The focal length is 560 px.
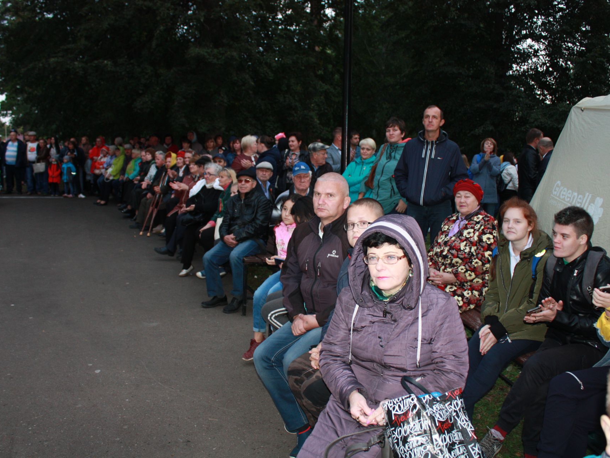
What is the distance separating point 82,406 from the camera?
14.1 ft

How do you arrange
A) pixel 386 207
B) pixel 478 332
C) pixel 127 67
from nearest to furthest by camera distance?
pixel 478 332
pixel 386 207
pixel 127 67

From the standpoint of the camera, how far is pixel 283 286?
4511 millimetres

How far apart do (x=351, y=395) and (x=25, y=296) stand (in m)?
5.83

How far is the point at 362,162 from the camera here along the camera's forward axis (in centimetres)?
815

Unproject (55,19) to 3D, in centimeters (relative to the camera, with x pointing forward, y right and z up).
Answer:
(1903, -845, 709)

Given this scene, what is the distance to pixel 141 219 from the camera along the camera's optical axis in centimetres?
1219

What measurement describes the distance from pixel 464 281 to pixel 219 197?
4.49m

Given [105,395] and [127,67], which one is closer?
[105,395]

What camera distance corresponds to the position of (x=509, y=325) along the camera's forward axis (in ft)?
12.9

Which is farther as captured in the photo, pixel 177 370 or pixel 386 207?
pixel 386 207

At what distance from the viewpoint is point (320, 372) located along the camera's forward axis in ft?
10.5

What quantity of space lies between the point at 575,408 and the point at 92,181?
57.8 ft

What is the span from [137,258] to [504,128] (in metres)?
15.9

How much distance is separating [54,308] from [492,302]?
5075mm

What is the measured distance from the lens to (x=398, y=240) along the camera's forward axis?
2.69 meters

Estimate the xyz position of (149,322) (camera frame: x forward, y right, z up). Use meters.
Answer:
(6.29, -1.74, -1.04)

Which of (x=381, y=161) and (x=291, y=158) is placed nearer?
(x=381, y=161)

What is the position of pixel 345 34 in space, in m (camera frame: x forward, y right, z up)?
(7.31, 0.53, 2.54)

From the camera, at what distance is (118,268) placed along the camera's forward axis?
868cm

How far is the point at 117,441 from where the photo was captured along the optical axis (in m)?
3.83

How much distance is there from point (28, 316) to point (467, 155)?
19633mm

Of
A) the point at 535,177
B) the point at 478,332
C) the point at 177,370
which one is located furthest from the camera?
the point at 535,177
